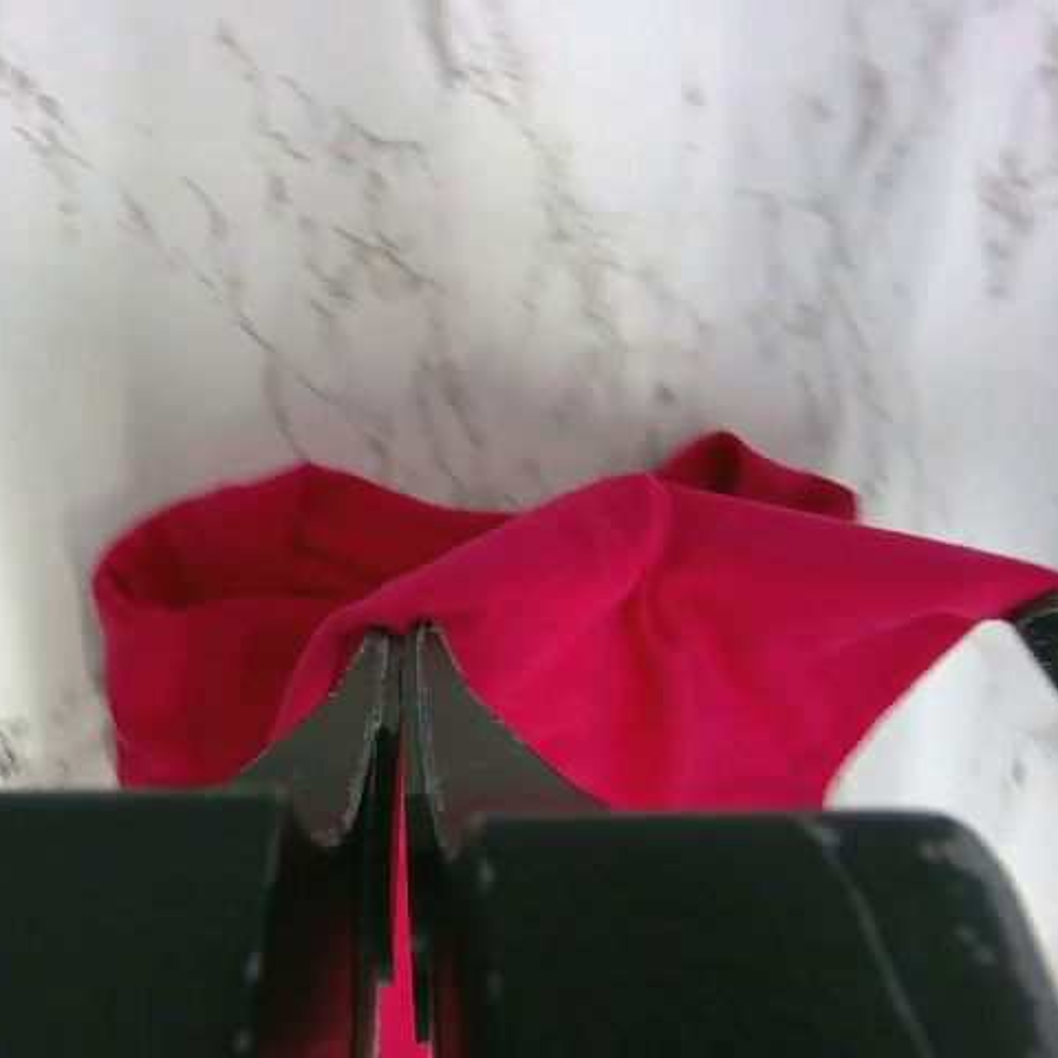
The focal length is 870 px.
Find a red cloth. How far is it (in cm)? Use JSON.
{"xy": [691, 629], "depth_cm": 21.6}
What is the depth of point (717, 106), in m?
0.244
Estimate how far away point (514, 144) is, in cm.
22.1
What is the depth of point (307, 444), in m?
0.217
